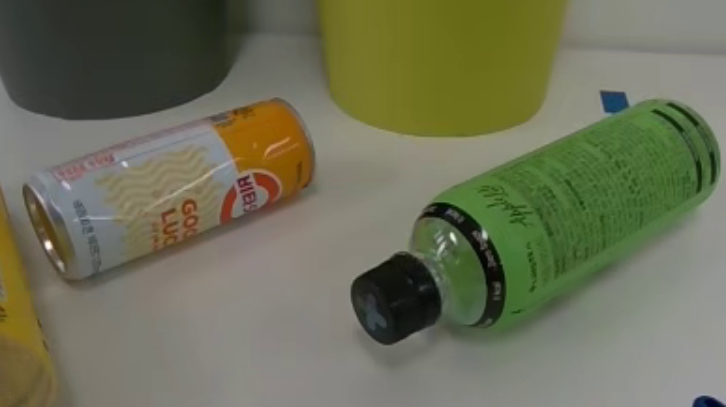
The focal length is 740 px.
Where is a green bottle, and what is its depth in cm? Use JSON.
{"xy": [567, 214], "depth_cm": 30.8}
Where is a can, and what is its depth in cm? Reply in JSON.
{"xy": [169, 190], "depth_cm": 34.4}
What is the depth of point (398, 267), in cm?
28.6
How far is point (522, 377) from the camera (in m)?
0.304
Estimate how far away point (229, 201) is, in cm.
36.5
